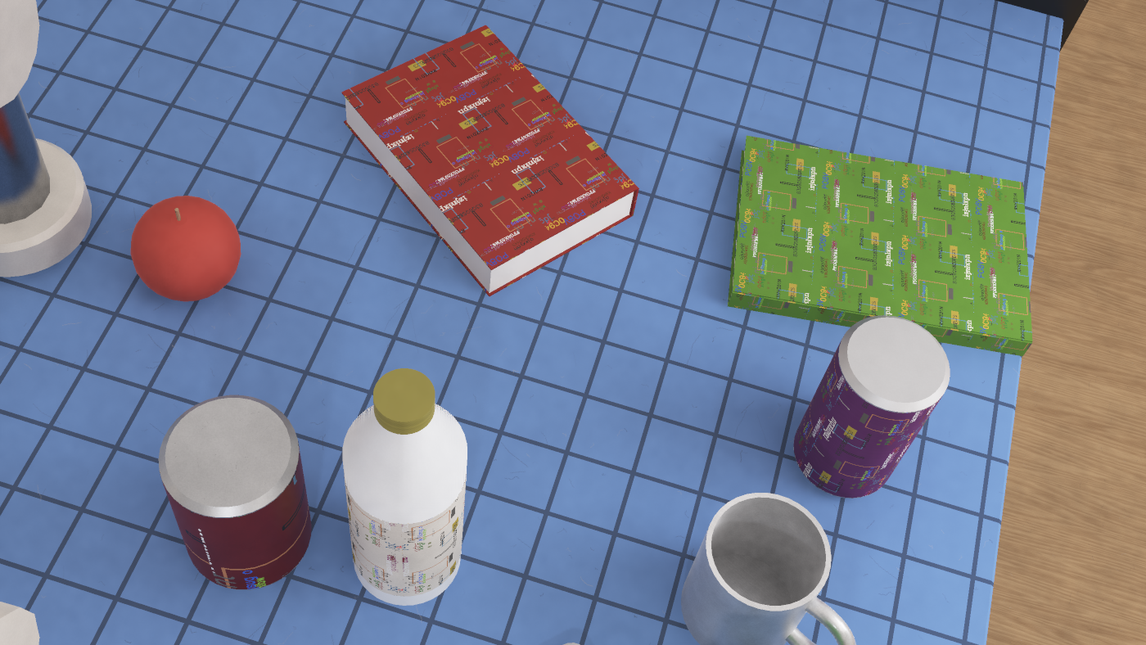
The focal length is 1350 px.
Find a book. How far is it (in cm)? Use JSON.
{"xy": [881, 245], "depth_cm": 96.4}
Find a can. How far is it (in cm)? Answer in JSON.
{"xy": [870, 405], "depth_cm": 77.5}
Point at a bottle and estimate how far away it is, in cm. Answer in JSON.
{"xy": [405, 490], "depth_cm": 68.5}
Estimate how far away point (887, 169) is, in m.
1.00
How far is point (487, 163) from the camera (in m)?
0.95
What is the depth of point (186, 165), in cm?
96.6
